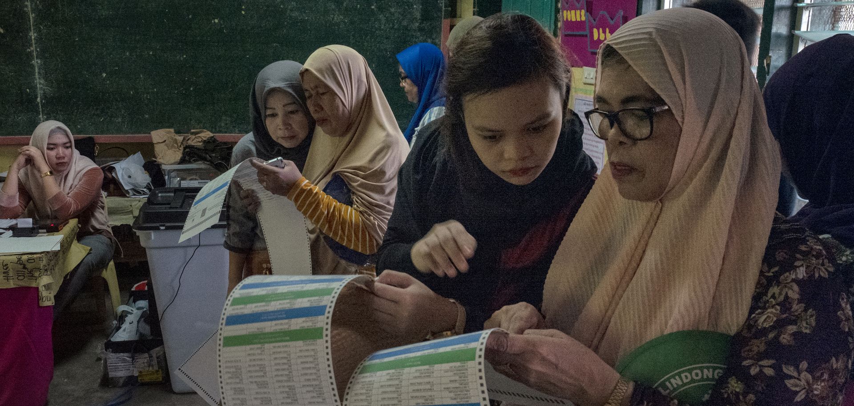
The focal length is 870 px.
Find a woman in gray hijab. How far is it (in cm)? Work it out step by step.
Location: (266, 144)
Edges: (230, 291), (291, 61)
Apparent size = sqrt((291 - 230)^2 + (291 - 61)^2) = 238 px
Physical size ≈ 68.3 cm
Distance = focal length * physical size / apparent size = 870 * 68.3 / 238 = 249.7 cm
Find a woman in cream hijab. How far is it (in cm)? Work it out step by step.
Location: (343, 161)
Edges: (341, 272), (345, 47)
Apparent size = sqrt((345 - 341)^2 + (272 - 47)^2) = 225 px
Physical size ≈ 60.9 cm
Distance = focal length * physical size / apparent size = 870 * 60.9 / 225 = 235.5 cm
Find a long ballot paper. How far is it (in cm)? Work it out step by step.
Location: (269, 219)
Edges: (204, 187), (310, 255)
Apparent size = sqrt((310 - 204)^2 + (255 - 187)^2) = 126 px
Physical size ≈ 32.4 cm
Distance = focal length * physical size / apparent size = 870 * 32.4 / 126 = 223.7 cm
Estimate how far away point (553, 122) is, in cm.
169.2
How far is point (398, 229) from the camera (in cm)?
191.2
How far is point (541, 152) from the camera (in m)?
1.70
